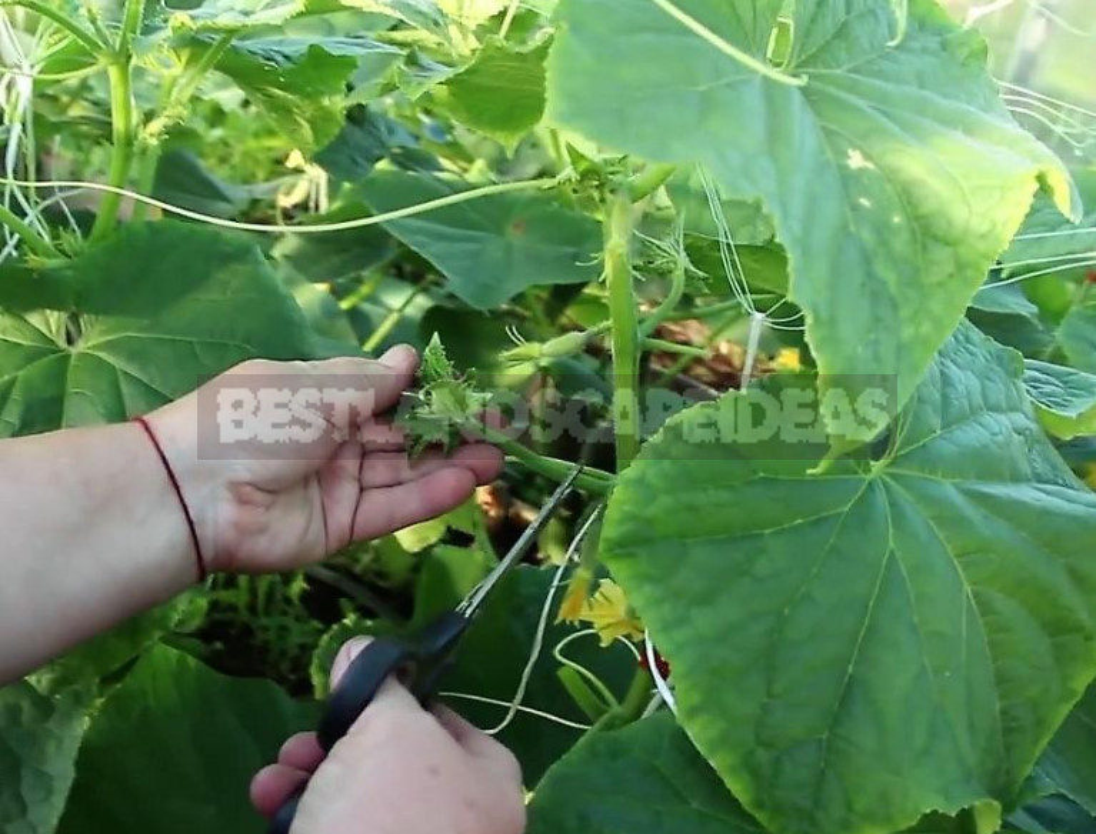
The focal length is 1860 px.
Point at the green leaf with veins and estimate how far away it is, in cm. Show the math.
Pixel: (489, 237)
Edges: (363, 197), (598, 266)
Apparent size = sqrt((598 - 363)^2 + (266 - 197)^2) = 245 px
Actual size ≈ 12.1 cm
Depth = focal length * actual size / apparent size = 1860 * 12.1 / 245 = 91.9 cm
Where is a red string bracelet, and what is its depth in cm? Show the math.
Pixel: (177, 494)
Edges: (143, 417), (207, 574)
Apparent size = sqrt((207 - 143)^2 + (574 - 417)^2) = 170 px
Actual size ≈ 6.5 cm
Depth = focal length * actual size / apparent size = 1860 * 6.5 / 170 = 71.1 cm
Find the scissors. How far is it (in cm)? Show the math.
Pixel: (412, 656)
Edges: (269, 830), (580, 464)
Apparent size = sqrt((580 - 269)^2 + (830 - 464)^2) = 480 px
Actual size ≈ 15.8 cm
Depth = focal length * actual size / apparent size = 1860 * 15.8 / 480 = 61.2 cm
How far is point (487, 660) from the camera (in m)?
0.811
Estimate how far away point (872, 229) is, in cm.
53.6
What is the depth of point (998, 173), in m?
0.542
